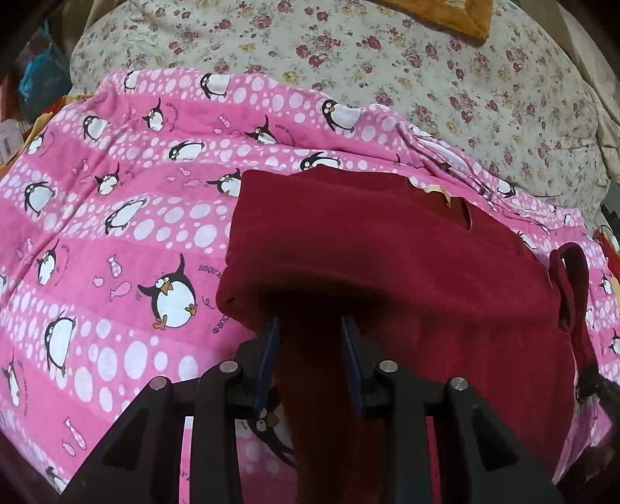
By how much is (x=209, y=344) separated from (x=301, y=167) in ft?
0.786

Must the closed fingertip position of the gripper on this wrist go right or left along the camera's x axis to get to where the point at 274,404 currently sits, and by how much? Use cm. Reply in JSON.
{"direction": "left", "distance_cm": 2.0}

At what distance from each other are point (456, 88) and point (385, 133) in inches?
7.76

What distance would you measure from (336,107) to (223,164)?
16.1 cm

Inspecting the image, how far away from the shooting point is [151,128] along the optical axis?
0.896 feet

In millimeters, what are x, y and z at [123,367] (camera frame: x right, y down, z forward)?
(-120, 69, 106)

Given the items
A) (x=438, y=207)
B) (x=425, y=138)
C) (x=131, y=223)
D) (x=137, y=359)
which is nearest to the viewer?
(x=137, y=359)

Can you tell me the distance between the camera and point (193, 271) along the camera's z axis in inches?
6.32

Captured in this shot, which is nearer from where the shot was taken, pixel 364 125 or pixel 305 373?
pixel 305 373

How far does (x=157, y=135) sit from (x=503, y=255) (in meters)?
0.502

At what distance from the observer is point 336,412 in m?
0.107

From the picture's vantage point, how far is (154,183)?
219 millimetres

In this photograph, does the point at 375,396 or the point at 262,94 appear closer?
the point at 375,396

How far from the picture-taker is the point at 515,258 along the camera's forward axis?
0.716 feet

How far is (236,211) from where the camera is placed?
7.17 inches

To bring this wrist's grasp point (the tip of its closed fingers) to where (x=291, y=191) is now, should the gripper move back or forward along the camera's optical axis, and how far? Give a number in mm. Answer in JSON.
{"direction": "forward", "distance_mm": 58}

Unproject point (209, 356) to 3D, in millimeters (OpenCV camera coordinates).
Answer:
(-60, 57, 125)

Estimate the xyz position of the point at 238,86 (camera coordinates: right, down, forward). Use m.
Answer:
(-0.101, -0.244, 0.259)

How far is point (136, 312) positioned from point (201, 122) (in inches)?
11.39

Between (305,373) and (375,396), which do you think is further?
(305,373)

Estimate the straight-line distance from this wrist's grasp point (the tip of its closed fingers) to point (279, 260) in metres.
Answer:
0.039

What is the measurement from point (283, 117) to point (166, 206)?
0.193 meters

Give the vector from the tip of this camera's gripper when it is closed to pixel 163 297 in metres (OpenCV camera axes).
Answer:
(-0.103, -0.009, 0.013)

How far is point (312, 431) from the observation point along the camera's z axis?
0.101 metres

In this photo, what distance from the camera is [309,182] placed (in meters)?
0.201

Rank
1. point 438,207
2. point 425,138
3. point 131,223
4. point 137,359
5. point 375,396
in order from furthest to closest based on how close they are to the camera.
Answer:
point 425,138 → point 438,207 → point 131,223 → point 137,359 → point 375,396

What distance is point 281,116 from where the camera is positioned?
0.915 feet
